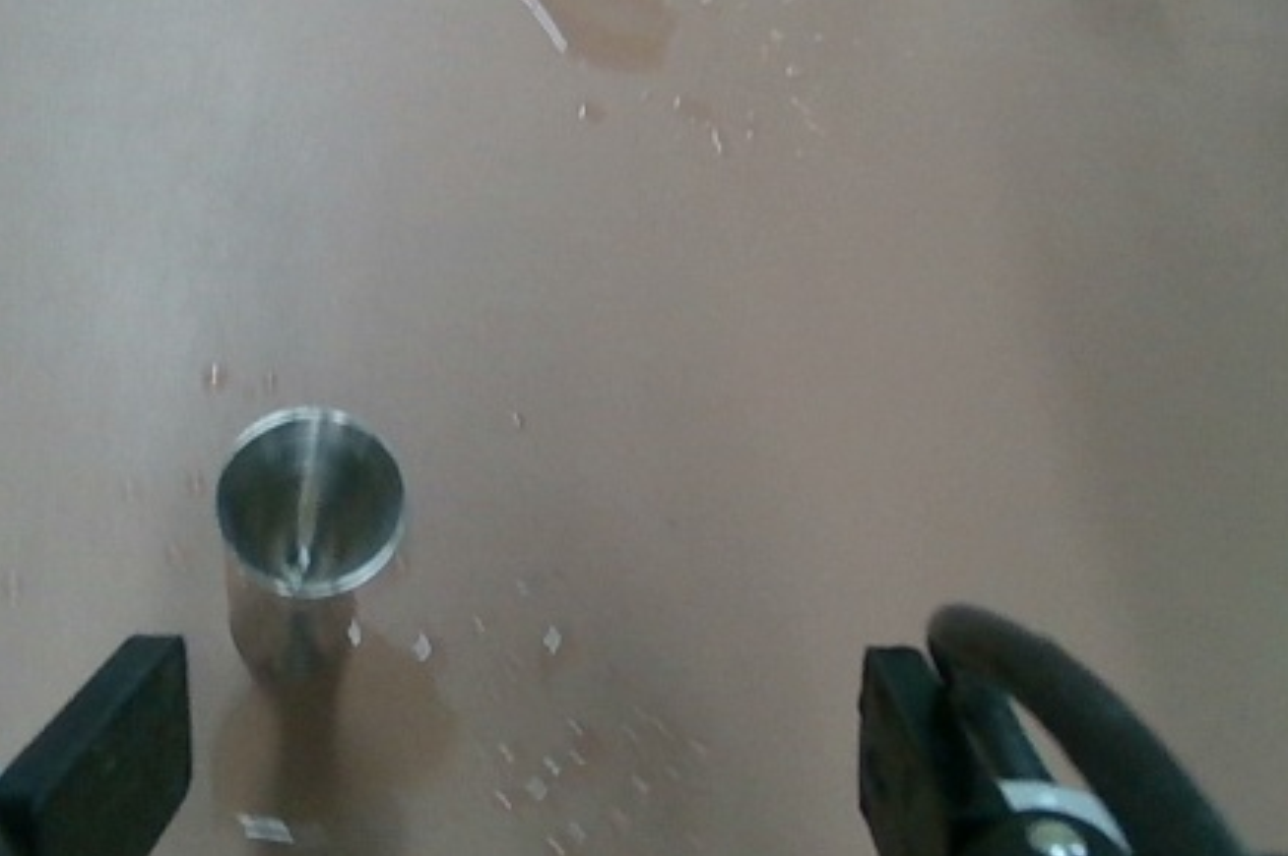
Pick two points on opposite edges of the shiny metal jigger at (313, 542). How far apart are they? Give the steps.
Real size: about 4.3 cm
Edge pixels: (227, 553), (400, 532)
Apparent size = sqrt((400 - 227)^2 + (553 - 532)^2) = 174 px
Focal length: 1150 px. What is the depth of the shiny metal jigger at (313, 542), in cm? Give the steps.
Distance = focal length * real size / apparent size = 1150 * 4.3 / 174 = 28.4 cm
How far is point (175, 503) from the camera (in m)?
0.39
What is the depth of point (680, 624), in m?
0.42
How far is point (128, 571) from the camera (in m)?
0.38
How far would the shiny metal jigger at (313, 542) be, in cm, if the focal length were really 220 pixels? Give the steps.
Distance = focal length * real size / apparent size = 220 * 4.3 / 174 = 5.4 cm
